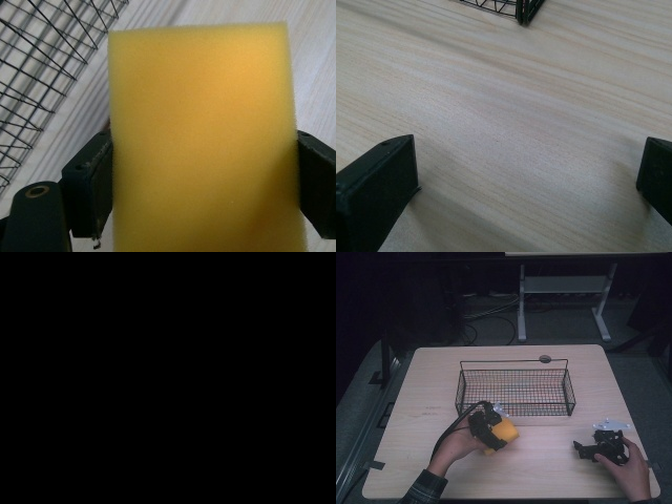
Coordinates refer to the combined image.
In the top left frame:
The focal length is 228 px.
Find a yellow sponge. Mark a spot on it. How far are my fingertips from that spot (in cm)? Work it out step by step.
Where the fingertips would meet: at (201, 139), depth ≈ 11.2 cm
Yellow sponge: at (201, 136), depth ≈ 8.0 cm
Forward = object depth - fingertip depth = 8.0 - 11.2 = -3.2 cm
Right of the fingertips ≈ -0.3 cm
Down from the fingertips ≈ -0.3 cm
Straight-line distance = sqrt(forward^2 + right^2 + down^2) = sqrt((-3.2)^2 + (-0.3)^2 + (-0.3)^2) = 3.2 cm
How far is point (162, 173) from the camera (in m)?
0.080
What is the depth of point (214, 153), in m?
0.080
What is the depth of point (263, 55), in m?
0.081
